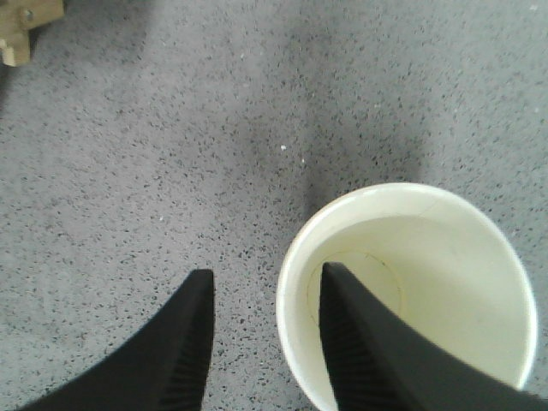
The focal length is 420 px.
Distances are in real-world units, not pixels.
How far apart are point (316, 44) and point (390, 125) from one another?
0.08m

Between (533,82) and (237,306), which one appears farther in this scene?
(533,82)

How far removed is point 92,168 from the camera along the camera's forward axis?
299mm

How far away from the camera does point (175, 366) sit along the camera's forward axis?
0.239ft

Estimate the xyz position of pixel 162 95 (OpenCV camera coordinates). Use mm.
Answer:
(-73, -64, 309)

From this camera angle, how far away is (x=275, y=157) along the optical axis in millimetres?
293

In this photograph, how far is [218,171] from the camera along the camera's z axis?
0.29 metres

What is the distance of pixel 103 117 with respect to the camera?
1.008ft

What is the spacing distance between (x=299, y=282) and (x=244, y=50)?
0.655ft

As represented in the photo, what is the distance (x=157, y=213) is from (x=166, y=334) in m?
0.21

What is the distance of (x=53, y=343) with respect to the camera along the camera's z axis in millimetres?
272

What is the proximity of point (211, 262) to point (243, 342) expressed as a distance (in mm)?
54

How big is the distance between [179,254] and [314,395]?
0.16 meters

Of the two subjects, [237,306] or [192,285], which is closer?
[192,285]

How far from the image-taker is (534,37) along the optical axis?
30.5 centimetres

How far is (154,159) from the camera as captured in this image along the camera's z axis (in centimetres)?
29.8

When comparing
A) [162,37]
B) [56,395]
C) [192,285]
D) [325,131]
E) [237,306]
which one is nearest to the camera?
[56,395]

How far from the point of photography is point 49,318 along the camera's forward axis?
27.5 centimetres

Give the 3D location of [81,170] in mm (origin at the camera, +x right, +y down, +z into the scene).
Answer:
(-126, -9, 299)

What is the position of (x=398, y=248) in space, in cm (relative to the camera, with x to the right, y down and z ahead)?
(6.8, 3.3, 21.5)

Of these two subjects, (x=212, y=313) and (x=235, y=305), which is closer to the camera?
(x=212, y=313)

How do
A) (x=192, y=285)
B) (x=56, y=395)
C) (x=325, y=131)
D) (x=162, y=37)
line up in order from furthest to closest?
1. (x=162, y=37)
2. (x=325, y=131)
3. (x=192, y=285)
4. (x=56, y=395)

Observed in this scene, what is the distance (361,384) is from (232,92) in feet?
0.82
